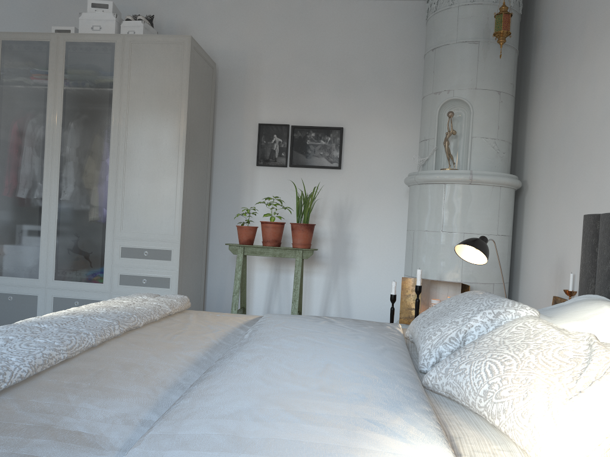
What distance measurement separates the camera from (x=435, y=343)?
1.53 meters

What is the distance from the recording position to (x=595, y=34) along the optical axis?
2.61 metres

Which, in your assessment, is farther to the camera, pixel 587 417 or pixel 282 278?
pixel 282 278

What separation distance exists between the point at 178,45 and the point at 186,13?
36.5 inches

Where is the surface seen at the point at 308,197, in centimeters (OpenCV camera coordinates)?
(2, -28, 373)

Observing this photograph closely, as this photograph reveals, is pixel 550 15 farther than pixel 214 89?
No

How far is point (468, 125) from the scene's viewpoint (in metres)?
3.46

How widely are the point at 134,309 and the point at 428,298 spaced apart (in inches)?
91.7

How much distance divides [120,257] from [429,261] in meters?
2.10

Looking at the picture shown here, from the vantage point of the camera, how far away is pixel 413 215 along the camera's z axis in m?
3.61

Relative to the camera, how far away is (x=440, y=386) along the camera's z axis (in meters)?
1.28

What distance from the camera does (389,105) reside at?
4.17m

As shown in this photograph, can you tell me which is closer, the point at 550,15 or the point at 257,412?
the point at 257,412

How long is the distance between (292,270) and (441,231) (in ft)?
4.40

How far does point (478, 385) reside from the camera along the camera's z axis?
1.13 metres

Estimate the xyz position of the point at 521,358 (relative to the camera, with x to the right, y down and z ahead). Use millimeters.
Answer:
(457, 254, 1115)

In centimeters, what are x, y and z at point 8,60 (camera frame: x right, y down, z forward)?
(-354, -212, 630)

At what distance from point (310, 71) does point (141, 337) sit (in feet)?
10.3

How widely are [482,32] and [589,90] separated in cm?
98

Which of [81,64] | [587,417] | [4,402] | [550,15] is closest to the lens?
[587,417]

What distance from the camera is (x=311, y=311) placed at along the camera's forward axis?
14.0 feet

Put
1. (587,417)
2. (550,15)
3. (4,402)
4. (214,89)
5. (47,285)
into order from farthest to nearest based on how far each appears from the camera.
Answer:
(214,89) > (47,285) > (550,15) > (4,402) > (587,417)

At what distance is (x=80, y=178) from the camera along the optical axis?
6.12 metres
